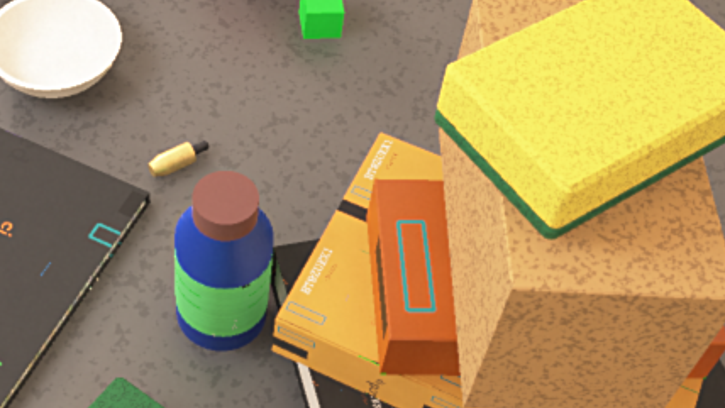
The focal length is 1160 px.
Which of the two, the point at (31, 71) or the point at (468, 219), is further from the camera?
A: the point at (31, 71) B: the point at (468, 219)
Answer: A
Q: distance between the bottle seen at (222, 263) and the point at (253, 369)?
A: 8 cm B: 2 cm C: 4 cm
Answer: A
What distance is the bottle seen at (222, 263) from the camera at?
A: 15 cm B: 28 cm C: 98 cm D: 52 cm
Answer: D
